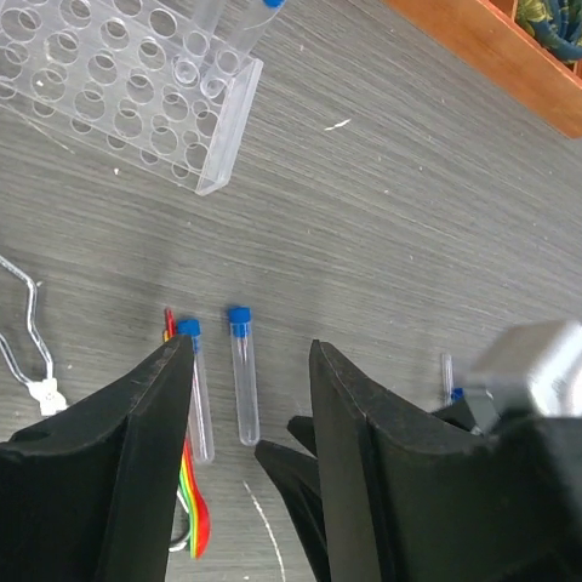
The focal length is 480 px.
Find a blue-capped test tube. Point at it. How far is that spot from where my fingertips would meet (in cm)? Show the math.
Where the fingertips would meet: pixel (248, 347), depth ≈ 14.9 cm
Blue-capped test tube: pixel (246, 394), depth ≈ 29.5 cm
Forward = object depth - fingertip depth = 29.5 - 14.9 = 14.6 cm
Right of the fingertips ≈ -0.4 cm
Down from the fingertips ≈ 4.6 cm
Distance = sqrt(forward^2 + right^2 + down^2) = sqrt(14.6^2 + (-0.4)^2 + 4.6^2) = 15.3 cm
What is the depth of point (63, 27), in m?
0.244
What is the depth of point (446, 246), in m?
0.381
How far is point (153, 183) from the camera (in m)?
0.267
